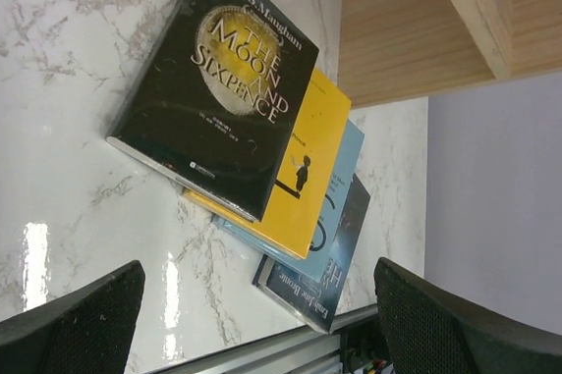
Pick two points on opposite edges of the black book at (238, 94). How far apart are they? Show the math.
Actual size ≈ 15.1 cm
Endpoints: (153, 50), (293, 122)
Size in the image = √((293 - 153)² + (122 - 50)²) = 157 px
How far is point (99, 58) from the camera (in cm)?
29.1
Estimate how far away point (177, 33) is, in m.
0.32
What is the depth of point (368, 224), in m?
0.63
